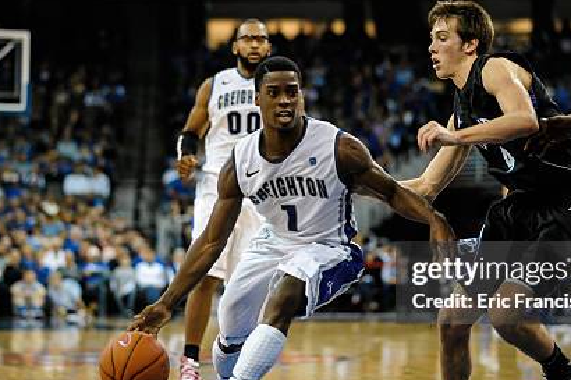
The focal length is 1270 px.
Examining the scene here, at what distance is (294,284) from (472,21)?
4.92 feet

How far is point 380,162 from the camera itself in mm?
22884

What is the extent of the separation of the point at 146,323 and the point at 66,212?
15.9 metres

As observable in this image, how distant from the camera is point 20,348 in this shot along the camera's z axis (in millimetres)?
11930

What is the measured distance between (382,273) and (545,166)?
14.2 meters

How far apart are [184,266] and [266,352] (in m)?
0.66

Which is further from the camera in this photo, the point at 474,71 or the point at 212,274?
the point at 212,274

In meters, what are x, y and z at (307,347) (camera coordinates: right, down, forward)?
(0.21, 1.55, 12.50)

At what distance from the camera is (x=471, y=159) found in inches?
889

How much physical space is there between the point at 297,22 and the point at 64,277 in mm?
13566

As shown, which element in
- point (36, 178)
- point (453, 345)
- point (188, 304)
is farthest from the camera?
point (36, 178)

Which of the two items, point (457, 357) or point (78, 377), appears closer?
point (457, 357)

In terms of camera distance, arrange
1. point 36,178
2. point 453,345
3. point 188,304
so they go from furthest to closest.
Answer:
1. point 36,178
2. point 188,304
3. point 453,345

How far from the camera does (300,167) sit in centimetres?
592

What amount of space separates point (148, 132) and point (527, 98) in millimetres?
21135

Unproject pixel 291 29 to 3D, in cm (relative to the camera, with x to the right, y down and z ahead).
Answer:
(15, -374, 2975)

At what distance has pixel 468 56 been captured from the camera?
5.92 metres

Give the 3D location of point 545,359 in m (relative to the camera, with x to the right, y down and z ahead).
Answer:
(1.20, 0.79, 5.87)

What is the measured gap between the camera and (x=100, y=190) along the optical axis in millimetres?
22719

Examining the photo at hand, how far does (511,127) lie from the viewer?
17.0 feet

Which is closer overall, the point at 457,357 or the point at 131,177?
the point at 457,357

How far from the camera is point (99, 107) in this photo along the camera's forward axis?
26.1 m

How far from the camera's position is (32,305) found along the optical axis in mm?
17222
